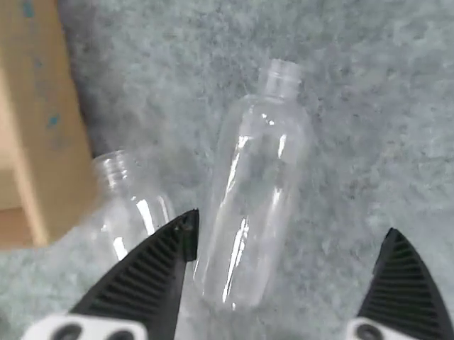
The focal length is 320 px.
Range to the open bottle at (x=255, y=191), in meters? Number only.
0.177
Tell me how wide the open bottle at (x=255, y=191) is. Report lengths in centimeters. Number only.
4.7
